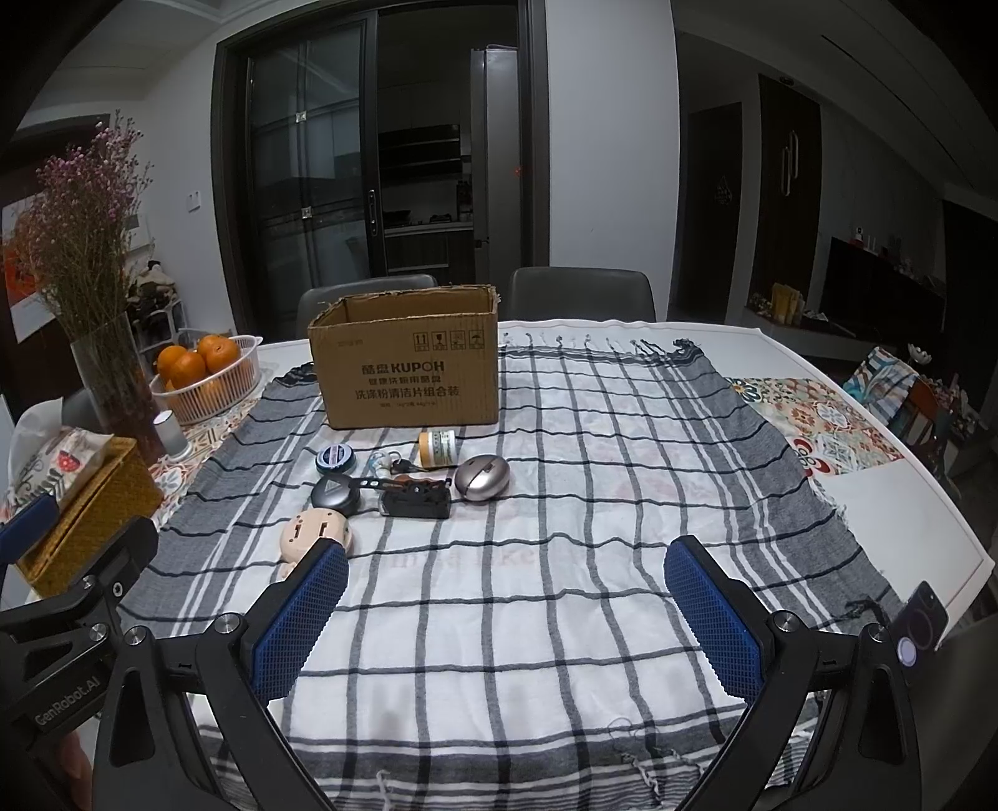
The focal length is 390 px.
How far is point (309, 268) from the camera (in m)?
1.552
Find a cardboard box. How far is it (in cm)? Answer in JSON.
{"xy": [397, 359], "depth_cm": 43.3}
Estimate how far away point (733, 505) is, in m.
0.359
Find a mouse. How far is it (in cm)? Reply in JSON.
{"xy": [479, 477], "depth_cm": 37.2}
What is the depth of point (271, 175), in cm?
125.6
